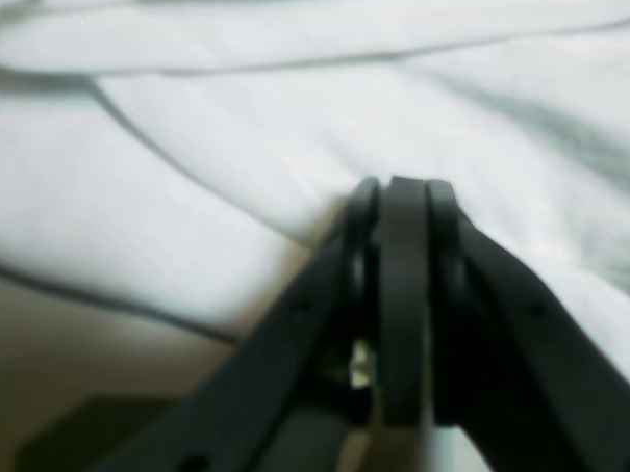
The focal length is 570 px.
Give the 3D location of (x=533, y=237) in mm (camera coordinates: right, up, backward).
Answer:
(48, 0, -120)

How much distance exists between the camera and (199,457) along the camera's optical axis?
0.200 feet

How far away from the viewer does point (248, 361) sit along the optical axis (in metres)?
0.074

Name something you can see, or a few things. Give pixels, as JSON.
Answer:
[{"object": "T-shirt", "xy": [477, 97]}]

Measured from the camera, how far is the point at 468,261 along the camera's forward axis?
0.090 metres

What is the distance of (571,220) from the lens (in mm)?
119

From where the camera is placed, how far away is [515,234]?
12.0 centimetres

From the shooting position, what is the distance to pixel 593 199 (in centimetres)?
11.8

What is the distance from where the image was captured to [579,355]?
0.222ft

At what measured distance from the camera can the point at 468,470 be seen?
0.122 meters
